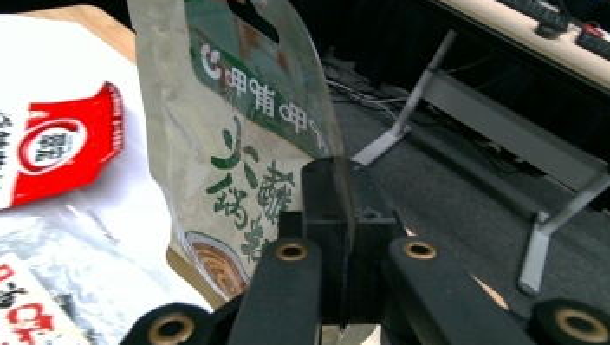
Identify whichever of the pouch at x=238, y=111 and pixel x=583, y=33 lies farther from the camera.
Pixel x=583, y=33 sits farther back.

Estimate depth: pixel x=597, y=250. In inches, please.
67.2 inches or so.

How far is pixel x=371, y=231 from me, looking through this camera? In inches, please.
About 3.1 inches from the camera.

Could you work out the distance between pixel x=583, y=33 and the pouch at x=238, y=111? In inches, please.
Around 54.2 inches, point to point.

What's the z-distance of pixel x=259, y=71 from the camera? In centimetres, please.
Roughly 10.4 centimetres.

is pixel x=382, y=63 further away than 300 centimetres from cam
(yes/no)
No.

